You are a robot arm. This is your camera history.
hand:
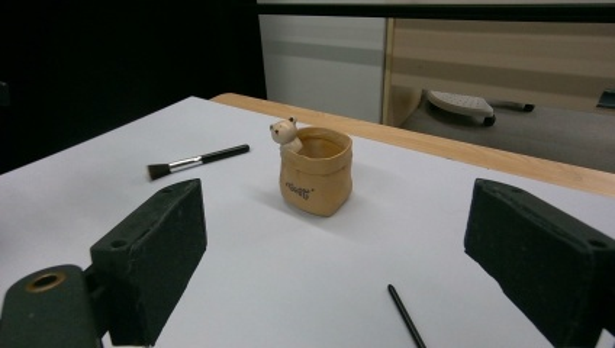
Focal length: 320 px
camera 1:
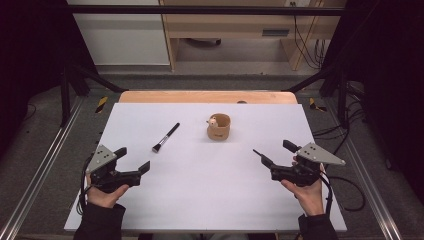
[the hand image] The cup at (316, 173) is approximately 77 mm in width.
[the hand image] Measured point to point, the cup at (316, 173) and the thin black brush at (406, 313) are 148 mm apart.
